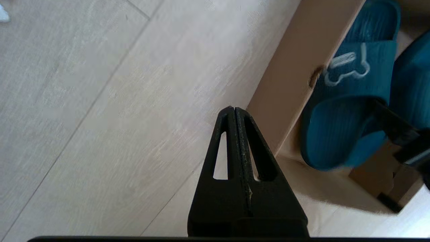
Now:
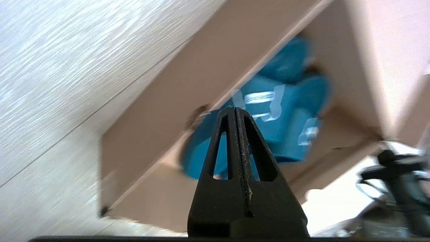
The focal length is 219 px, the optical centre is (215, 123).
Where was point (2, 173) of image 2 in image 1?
[181, 179]
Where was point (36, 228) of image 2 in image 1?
hidden
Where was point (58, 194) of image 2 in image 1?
hidden
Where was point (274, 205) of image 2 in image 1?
on the gripper
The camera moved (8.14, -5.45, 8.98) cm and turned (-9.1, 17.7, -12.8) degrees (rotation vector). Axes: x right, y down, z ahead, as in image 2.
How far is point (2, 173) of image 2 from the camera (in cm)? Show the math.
In image 1: (181, 179)
Lens distortion: small
With the camera's turn undone = (181, 179) rotated by (9.1, -17.7, 12.8) degrees = (99, 130)
Shift in x = 99 - 2 = 97 px
Pixels from centre = 99 - 215 = -116 px
Depth = (focal length · move right - pixels from centre · move ahead) / shift = (219 · 8.14 - (-116) · 8.98) / 97 = (1782.66 - (-1041.68)) / 97 = 2824.34 / 97 = 29.1 cm
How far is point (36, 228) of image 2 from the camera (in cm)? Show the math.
In image 1: hidden, so can't triangulate
Estimated depth ≈ 38.3 cm
